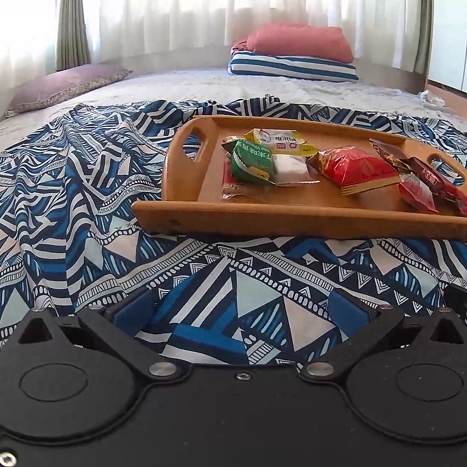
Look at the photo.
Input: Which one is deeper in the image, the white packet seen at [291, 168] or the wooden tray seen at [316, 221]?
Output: the white packet
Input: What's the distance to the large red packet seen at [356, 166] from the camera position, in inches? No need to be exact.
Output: 8 inches
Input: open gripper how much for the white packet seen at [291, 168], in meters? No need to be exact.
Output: 0.03 meters
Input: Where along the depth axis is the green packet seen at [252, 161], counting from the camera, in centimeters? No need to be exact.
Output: 22 centimeters
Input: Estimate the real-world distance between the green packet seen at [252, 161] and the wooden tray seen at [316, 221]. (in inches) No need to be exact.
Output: 3 inches
